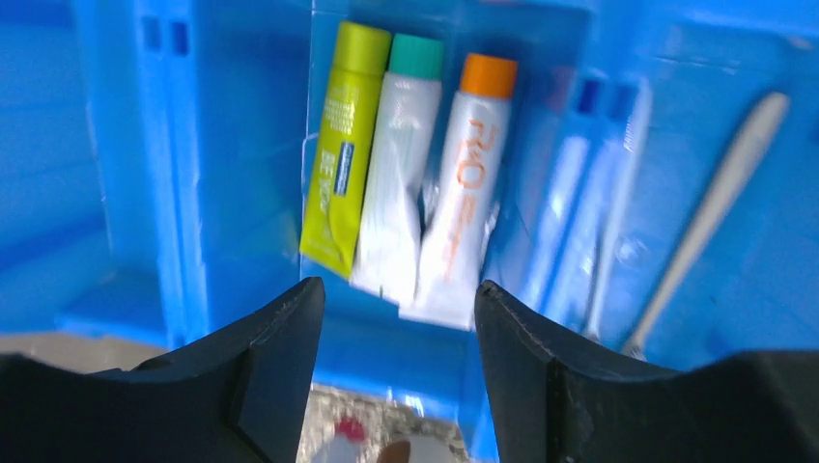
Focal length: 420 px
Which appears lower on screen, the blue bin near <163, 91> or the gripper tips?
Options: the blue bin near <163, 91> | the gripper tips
the gripper tips

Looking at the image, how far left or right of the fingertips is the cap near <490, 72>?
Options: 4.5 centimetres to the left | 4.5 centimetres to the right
4.5 centimetres to the right

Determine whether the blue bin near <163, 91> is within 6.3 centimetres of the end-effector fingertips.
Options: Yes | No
No

